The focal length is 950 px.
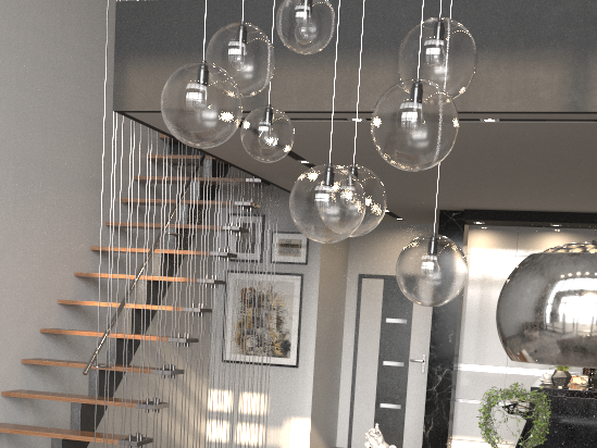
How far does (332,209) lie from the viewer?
2.94 meters

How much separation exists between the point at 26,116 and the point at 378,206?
14.6ft

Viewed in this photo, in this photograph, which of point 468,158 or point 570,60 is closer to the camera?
point 570,60

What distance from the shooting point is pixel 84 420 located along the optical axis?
6503 millimetres

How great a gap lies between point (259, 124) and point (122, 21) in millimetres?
2724

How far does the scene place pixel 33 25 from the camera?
23.6 ft

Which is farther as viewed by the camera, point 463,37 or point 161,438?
point 161,438

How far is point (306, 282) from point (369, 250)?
1.33 metres

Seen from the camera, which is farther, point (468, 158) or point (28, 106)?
point (28, 106)

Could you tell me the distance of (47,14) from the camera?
736 centimetres

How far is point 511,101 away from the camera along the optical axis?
16.8 feet

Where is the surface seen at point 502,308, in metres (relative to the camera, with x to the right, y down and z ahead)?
(0.37, 0.15, 1.71)

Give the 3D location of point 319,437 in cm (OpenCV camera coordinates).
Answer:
(23, 233, 1032)

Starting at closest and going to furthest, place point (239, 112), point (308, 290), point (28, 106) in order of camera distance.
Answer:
point (239, 112) → point (28, 106) → point (308, 290)

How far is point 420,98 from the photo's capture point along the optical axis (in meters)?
2.61

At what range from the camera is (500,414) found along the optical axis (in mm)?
9537

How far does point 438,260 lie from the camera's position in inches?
123

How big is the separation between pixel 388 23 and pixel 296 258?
16.5ft

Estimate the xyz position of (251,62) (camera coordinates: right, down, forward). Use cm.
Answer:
(-14, -48, 309)

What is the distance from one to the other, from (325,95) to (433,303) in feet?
8.06

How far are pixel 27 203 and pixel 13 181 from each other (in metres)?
0.22

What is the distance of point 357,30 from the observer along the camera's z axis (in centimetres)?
541

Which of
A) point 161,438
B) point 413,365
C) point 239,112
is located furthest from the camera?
point 413,365
